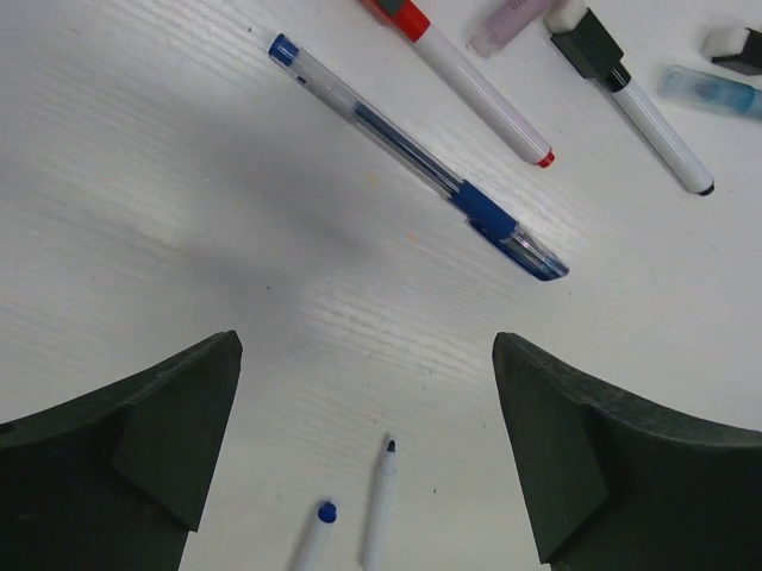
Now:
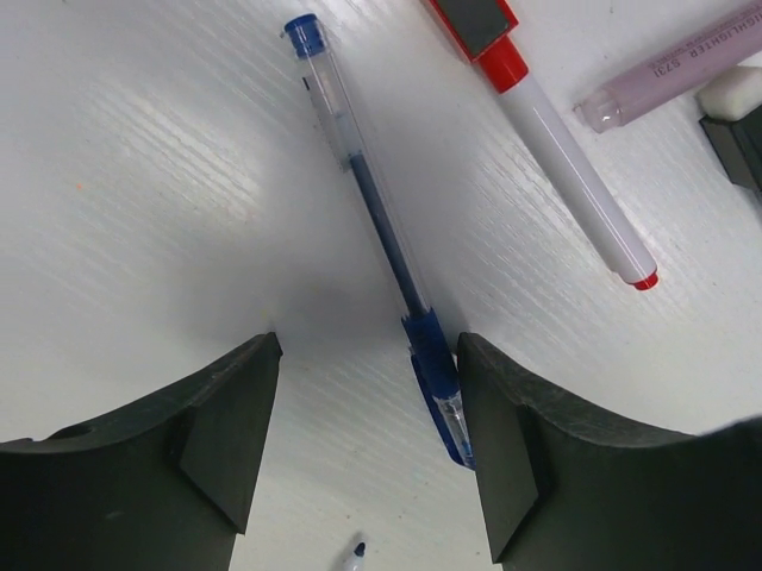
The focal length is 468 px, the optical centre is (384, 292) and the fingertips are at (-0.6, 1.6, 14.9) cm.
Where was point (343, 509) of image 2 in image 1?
[369, 416]
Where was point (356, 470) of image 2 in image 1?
[374, 378]
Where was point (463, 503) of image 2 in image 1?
[473, 381]
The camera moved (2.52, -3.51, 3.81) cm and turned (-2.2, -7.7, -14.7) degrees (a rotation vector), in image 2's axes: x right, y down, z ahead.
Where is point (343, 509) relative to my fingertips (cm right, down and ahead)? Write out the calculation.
Match in image 1: (369, 416)
Lens distortion: small
Corrected for the turn = (369, 416) rotated by (2.2, 7.7, 14.7) degrees = (403, 397)
Shift in y = 397 − 509 = -112 px
Pixels from centre = 397 − 292 = 105 px
Depth = (focal length × move down − pixels from centre × move ahead) ÷ shift = (468 × (-3.51) − 105 × 3.81) ÷ (-112) = (-1642.68 − 400.05) ÷ (-112) = -2042.73 ÷ (-112) = 18.2 cm
Right of the camera = (x − centre x) × depth ÷ focal length = (343 − 384) × 18.2 ÷ 468 = -1.6 cm
Down from the camera = (y − centre y) × depth ÷ focal length = (509 − 292) × 18.2 ÷ 468 = 8.4 cm
Offset = (right, down, depth) − fingertips = (-1.6, 8.4, 18.2) − (-0.6, 1.6, 14.9) = (-1.0, 6.8, 3.3) cm
Is that point where the fingertips would close? no
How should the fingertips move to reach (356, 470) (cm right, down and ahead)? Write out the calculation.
Match in image 1: (374, 378)
Lens distortion: small
Corrected for the turn = (374, 378) rotated by (2.2, 7.7, 14.7) degrees = (417, 363)
Shift in y = 363 − 470 = -107 px
Pixels from centre = 363 − 292 = 71 px
Depth = (focal length × move down − pixels from centre × move ahead) ÷ shift = (468 × (-3.51) − 71 × 3.81) ÷ (-107) = (-1642.68 − 270.51) ÷ (-107) = -1913.19 ÷ (-107) = 17.9 cm
Right of the camera = (x − centre x) × depth ÷ focal length = (356 − 384) × 17.9 ÷ 468 = -1.1 cm
Down from the camera = (y − centre y) × depth ÷ focal length = (470 − 292) × 17.9 ÷ 468 = 6.8 cm
Offset = (right, down, depth) − fingertips = (-1.1, 6.8, 17.9) − (-0.6, 1.6, 14.9) = (-0.5, 5.2, 3.0) cm
Is that point where the fingertips would close? no
